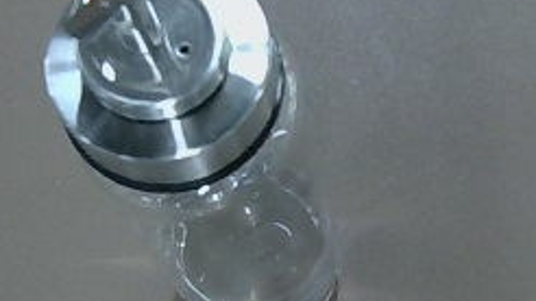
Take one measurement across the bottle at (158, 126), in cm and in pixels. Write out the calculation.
Real size ≈ 4.9 cm
Edges: (87, 161), (284, 66)
Size in the image = √((284 − 87)² + (161 − 66)²) = 219 px
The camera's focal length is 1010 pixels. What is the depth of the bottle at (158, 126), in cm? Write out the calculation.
Depth = focal length × real size / size in the image = 1010 × 4.9 / 219 = 22.6 cm
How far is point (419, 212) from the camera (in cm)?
38.5
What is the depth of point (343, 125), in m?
0.396
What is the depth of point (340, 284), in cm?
37.8
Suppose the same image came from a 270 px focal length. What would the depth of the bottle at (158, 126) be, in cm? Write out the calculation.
Depth = focal length × real size / size in the image = 270 × 4.9 / 219 = 6.0 cm
